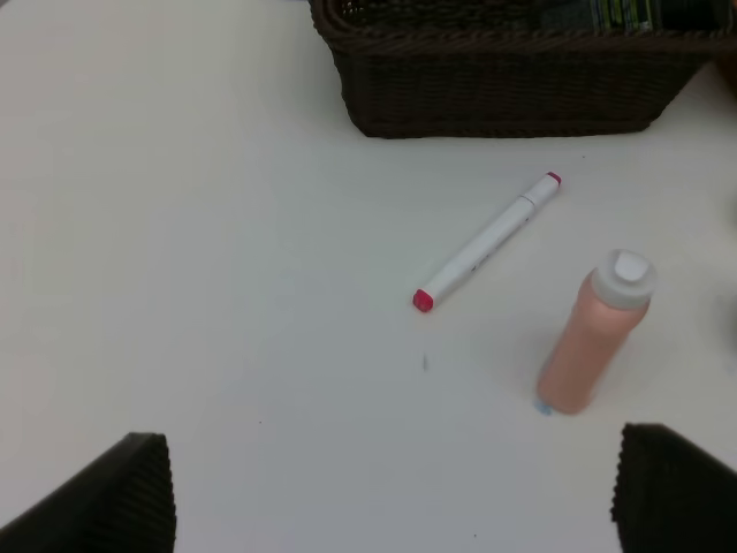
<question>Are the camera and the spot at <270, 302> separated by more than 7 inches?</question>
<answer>Yes.</answer>
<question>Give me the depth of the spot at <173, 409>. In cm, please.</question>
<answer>39.9 centimetres.</answer>
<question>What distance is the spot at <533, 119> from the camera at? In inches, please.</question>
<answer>20.1 inches.</answer>
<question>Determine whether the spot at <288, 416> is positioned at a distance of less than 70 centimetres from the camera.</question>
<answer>Yes.</answer>
